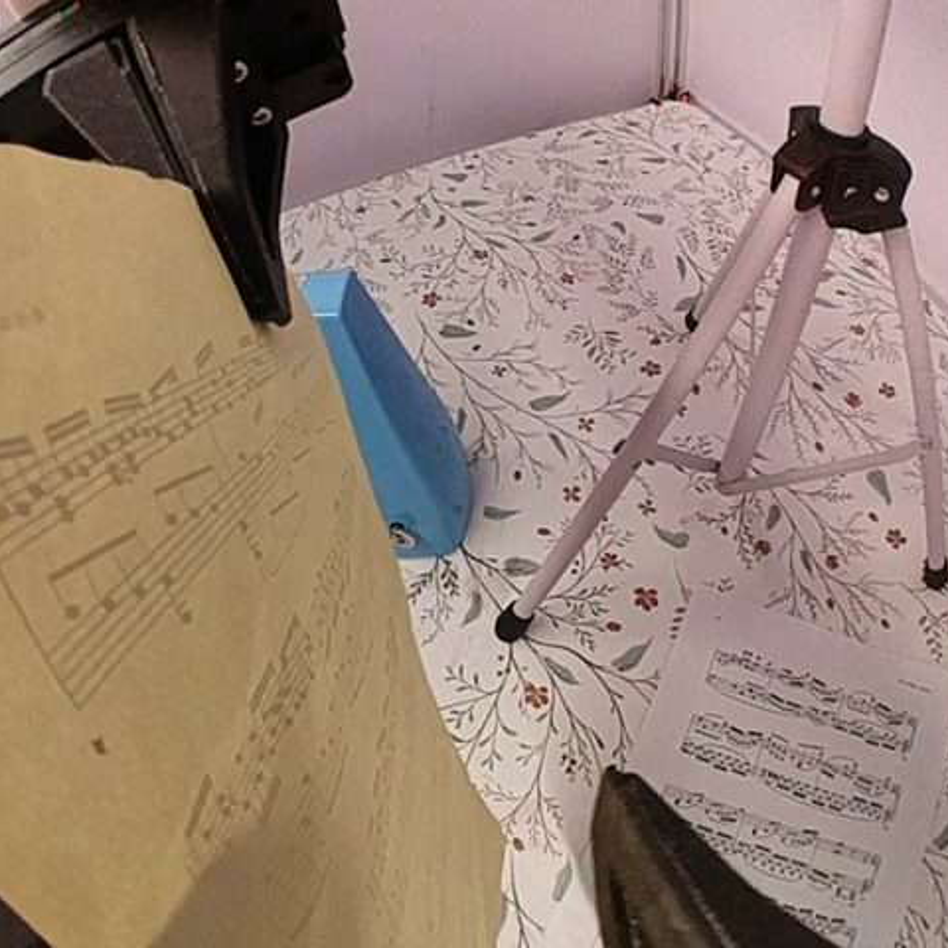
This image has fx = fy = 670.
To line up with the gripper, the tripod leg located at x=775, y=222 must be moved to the left in this image.
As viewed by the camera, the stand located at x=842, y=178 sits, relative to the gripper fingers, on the right.
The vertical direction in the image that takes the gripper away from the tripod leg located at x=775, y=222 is down.
